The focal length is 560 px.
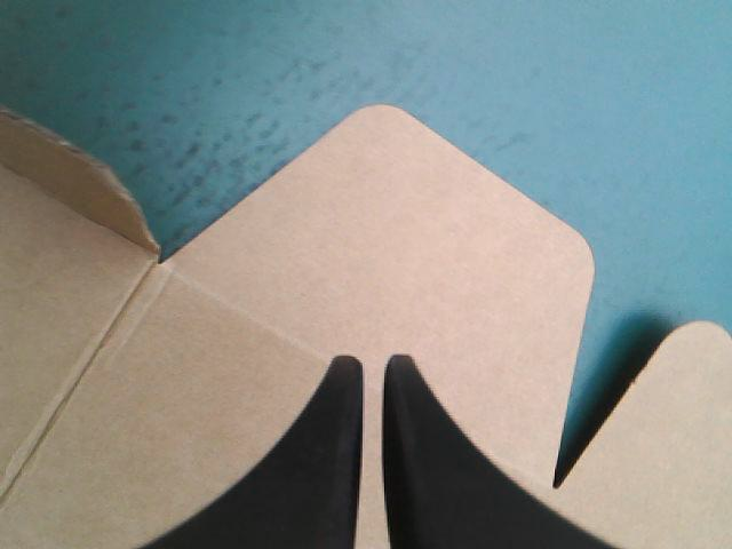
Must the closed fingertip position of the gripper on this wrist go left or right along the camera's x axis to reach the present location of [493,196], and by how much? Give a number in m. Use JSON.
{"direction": "right", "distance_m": 0.052}

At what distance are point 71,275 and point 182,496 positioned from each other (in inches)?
3.52

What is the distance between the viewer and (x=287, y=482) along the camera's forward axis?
0.242 feet

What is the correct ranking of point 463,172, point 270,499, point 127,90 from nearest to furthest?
point 270,499, point 127,90, point 463,172

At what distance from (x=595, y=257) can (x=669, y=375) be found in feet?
0.210

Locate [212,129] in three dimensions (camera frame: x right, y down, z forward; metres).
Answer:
(-0.055, -0.043, 0.206)

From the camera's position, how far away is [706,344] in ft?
0.844

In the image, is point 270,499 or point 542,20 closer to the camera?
point 270,499

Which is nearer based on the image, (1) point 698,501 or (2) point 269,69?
(2) point 269,69

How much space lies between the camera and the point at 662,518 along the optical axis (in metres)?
0.258

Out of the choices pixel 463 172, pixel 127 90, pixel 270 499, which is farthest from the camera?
pixel 463 172

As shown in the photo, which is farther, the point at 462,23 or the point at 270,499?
the point at 462,23

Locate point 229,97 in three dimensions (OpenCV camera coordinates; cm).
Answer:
(-4.9, -5.5, 20.7)

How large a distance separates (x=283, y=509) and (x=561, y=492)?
0.705 ft

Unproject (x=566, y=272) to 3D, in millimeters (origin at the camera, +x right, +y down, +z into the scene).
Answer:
(87, 11, 246)

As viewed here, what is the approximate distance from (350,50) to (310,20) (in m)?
0.018

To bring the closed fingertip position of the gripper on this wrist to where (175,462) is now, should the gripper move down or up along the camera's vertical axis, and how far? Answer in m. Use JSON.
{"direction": "down", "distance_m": 0.046}

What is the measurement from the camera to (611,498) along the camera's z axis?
0.251 meters

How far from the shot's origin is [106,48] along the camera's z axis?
0.643 ft

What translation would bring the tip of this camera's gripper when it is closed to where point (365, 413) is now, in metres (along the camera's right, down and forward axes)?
(-0.001, 0.033, 0.100)

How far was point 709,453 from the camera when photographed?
264 millimetres

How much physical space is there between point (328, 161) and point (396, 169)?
2.7 centimetres

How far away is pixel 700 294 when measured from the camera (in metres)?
0.264

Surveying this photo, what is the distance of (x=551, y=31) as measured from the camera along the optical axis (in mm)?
241

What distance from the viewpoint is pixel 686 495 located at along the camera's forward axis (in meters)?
0.261

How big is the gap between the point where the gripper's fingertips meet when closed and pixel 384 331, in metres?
0.103

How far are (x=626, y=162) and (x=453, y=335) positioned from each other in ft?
0.361
